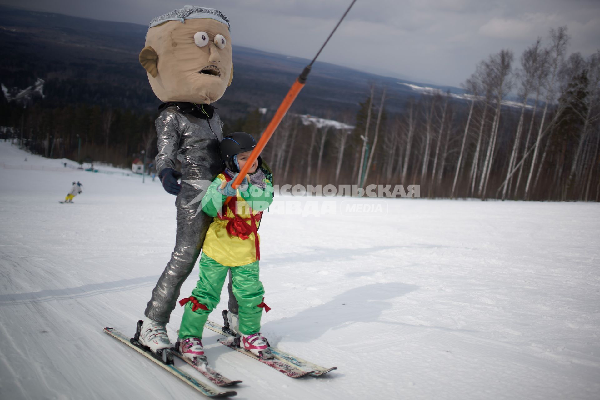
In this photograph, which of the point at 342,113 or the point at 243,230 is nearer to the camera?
the point at 243,230

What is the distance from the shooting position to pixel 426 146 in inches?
1471

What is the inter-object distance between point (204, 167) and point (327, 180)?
1599 inches

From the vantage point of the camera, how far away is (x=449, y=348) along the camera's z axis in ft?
10.00

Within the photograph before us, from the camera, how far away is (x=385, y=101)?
36.8 meters

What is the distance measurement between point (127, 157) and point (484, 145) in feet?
169

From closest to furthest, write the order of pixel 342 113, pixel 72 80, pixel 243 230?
pixel 243 230, pixel 342 113, pixel 72 80

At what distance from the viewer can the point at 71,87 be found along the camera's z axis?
66688 mm

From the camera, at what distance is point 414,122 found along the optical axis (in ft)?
121

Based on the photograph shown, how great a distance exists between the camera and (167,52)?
9.34 feet

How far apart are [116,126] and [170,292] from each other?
6674cm

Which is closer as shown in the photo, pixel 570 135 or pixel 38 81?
pixel 570 135

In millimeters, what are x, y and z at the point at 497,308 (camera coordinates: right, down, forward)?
(2126, 1170, 4184)

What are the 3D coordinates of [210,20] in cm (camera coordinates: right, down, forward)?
(-68, -137, 296)

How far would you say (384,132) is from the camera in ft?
142

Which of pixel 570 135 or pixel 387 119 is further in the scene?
pixel 387 119

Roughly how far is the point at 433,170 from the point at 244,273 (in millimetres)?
31876

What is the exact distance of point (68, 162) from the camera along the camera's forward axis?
46.8 m

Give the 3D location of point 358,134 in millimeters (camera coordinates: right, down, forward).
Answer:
(5931, -6595, 39312)

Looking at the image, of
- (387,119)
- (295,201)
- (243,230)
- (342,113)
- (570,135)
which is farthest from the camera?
(342,113)

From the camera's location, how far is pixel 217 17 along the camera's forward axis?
302 cm

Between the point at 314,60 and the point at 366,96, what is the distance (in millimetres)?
37013

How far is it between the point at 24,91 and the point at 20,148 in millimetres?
7510
